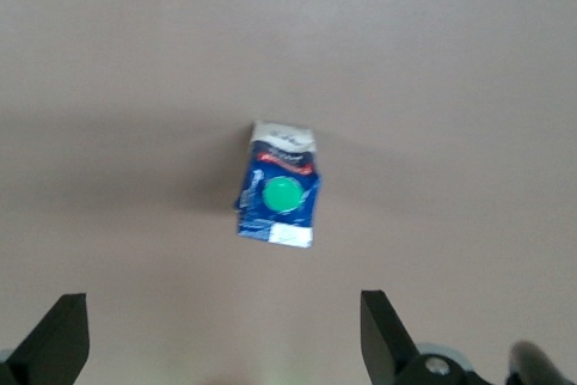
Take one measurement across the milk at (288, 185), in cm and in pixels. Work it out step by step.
Actual span ≈ 7.3 cm
Endpoints: (244, 179), (318, 189)
Apparent span = √((318 − 244)² + (189 − 179)²) = 75 px
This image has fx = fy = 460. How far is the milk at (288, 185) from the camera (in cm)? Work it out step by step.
Depth = focal length × actual span / apparent span = 460 × 7.3 / 75 = 44.8 cm
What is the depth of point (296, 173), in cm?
44.4
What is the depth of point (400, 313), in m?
0.669
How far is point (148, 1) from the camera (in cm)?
59.1
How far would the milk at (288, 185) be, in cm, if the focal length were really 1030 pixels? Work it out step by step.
Depth = focal length × actual span / apparent span = 1030 × 7.3 / 75 = 100.3 cm
